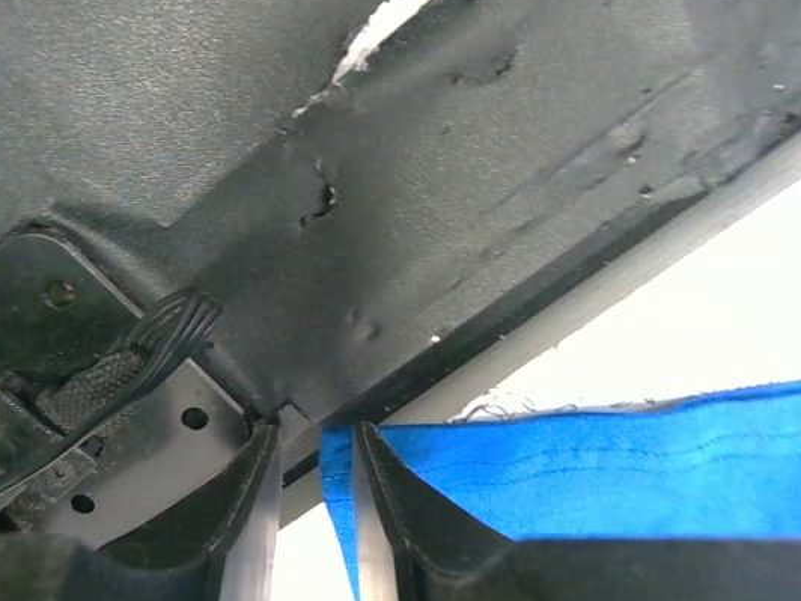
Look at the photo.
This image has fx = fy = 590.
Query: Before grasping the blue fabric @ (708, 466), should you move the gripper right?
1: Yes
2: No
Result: 1
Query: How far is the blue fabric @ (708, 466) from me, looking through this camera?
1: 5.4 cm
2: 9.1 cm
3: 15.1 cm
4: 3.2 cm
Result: 3
